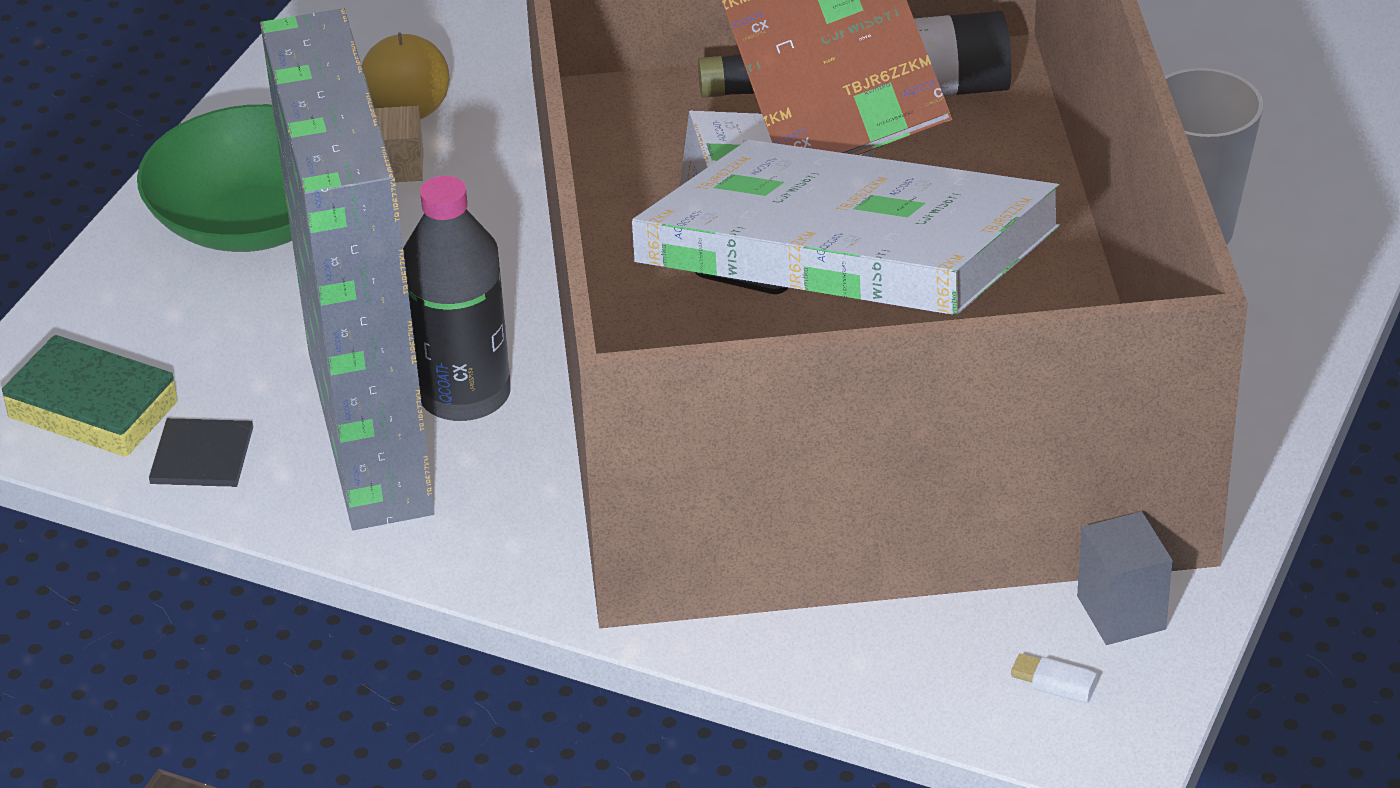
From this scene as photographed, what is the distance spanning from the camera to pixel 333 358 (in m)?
2.049

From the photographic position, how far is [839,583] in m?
2.071

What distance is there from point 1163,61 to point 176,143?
0.750 m

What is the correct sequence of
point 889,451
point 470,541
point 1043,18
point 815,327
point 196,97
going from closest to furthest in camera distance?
point 889,451, point 470,541, point 815,327, point 1043,18, point 196,97

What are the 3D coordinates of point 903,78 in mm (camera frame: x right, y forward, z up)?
(137, 2205, 212)

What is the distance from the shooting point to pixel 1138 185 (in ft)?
7.182

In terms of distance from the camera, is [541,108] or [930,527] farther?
[541,108]

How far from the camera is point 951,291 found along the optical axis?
1971 mm

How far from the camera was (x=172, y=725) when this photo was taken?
9.584ft

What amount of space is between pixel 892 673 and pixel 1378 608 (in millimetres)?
1069

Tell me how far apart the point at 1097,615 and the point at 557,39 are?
27.44 inches

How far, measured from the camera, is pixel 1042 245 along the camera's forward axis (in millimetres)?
2341

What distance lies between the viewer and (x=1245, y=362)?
2245 millimetres

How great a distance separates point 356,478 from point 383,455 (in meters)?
0.025

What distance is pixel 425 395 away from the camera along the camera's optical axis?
2.224 meters

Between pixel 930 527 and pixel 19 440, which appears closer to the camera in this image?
pixel 930 527

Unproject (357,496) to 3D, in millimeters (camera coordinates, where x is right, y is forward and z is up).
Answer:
(-223, 2128, -67)
